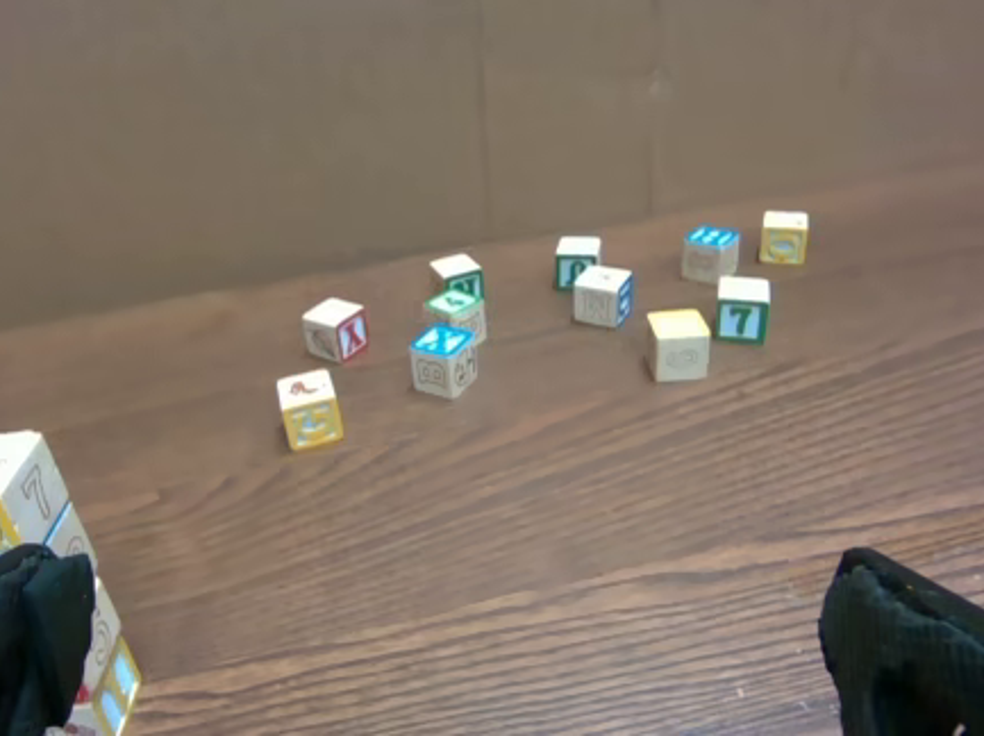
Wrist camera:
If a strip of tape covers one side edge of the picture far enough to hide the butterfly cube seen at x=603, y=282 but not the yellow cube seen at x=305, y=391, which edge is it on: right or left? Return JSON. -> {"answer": "right"}
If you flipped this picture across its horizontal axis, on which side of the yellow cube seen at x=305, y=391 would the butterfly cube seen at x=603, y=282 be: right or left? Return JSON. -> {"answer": "right"}
